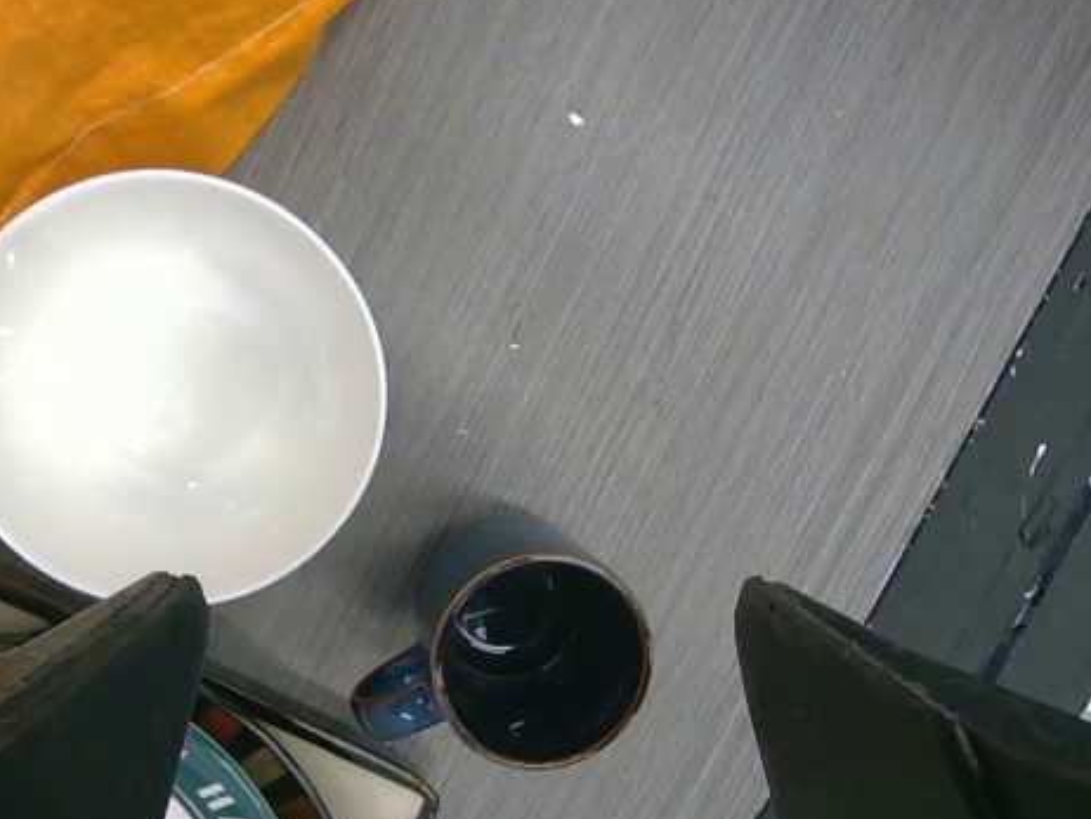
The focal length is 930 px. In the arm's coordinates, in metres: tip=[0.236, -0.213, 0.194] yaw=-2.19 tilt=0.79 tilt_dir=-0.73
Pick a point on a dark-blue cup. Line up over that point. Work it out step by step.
Dark-blue cup: pixel (530, 654)
Where the gripper would land: (412, 486)
Offset right in the image ≈ 0.038 m
Offset up in the image ≈ -0.055 m
Image right, in the arm's axes = (cos(yaw), sin(yaw)) = (cos(-2.19), sin(-2.19)) = (-0.580, -0.814)
Image up, in the arm's axes = (-sin(yaw), cos(yaw)) = (0.814, -0.580)
Move = offset right · image right + offset up · image up = 0.038 · (-0.580, -0.814) + (-0.055) · (0.814, -0.580) = (-0.067, 0.001) m
Goal = tip + move = (0.236, -0.213) + (-0.067, 0.001) = (0.169, -0.212) m
Length of the move = √((-0.067)² + 0.001²) = 0.067 m
Lined up already (within 0.02 m)? 0.067 ≥ 0.02, so no
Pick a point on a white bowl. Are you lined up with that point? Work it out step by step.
White bowl: pixel (164, 376)
Where the gripper would land: (412, 486)
Offset right in the image ≈ -0.080 m
Offset up in the image ≈ 0.038 m
Image right, in the arm's axes = (cos(yaw), sin(yaw)) = (cos(-2.19), sin(-2.19)) = (-0.580, -0.814)
Image up, in the arm's axes = (-sin(yaw), cos(yaw)) = (0.814, -0.580)
Move = offset right · image right + offset up · image up = -0.080 · (-0.580, -0.814) + 0.038 · (0.814, -0.580) = (0.077, 0.043) m
Goal = tip + move = (0.236, -0.213) + (0.077, 0.043) = (0.313, -0.170) m
Length of the move = √(0.077² + 0.043²) = 0.088 m
Lined up (within 0.02 m)? 0.088 ≥ 0.02, so no
